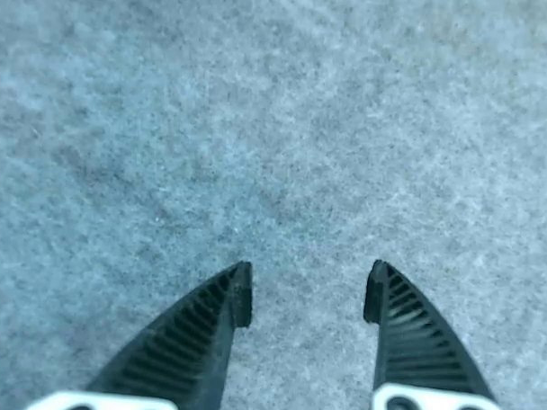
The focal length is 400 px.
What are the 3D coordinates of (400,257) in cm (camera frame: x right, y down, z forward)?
(4.5, 1.8, 14.1)

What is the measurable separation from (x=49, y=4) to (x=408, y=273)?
0.15m

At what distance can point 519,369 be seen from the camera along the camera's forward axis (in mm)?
143

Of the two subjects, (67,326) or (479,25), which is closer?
(67,326)

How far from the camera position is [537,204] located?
0.15 m

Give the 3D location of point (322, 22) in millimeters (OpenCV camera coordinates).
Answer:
(18, -67, 148)

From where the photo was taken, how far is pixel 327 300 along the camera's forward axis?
13.8cm

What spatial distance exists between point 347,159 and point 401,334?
0.07m

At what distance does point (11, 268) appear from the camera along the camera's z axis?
12.9cm

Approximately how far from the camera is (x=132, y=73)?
0.454 feet

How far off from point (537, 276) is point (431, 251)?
0.137 ft

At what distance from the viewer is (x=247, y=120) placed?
0.14 m

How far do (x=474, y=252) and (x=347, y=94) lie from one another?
7.3 cm

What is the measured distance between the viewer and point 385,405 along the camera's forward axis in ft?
0.24

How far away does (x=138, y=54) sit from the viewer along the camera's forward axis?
13.9 cm

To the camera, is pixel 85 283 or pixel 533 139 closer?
pixel 85 283

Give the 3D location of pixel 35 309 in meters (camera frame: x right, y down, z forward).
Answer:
(-0.074, 0.032, 0.129)

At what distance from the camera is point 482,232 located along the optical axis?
5.72 inches

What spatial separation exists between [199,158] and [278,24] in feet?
0.19

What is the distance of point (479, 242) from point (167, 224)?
110 mm

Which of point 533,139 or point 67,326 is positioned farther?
point 533,139
